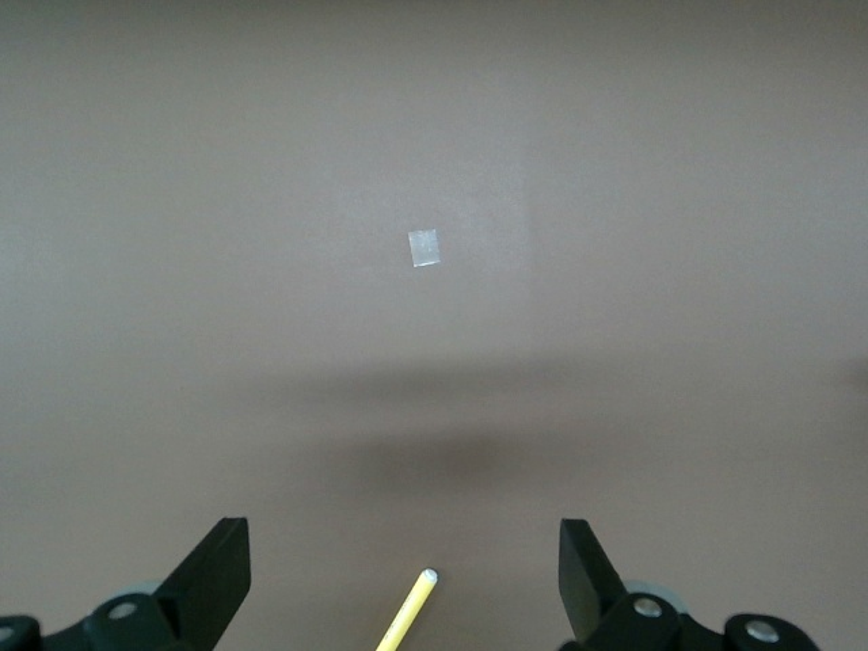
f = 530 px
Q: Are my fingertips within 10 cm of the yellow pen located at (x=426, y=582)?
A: no
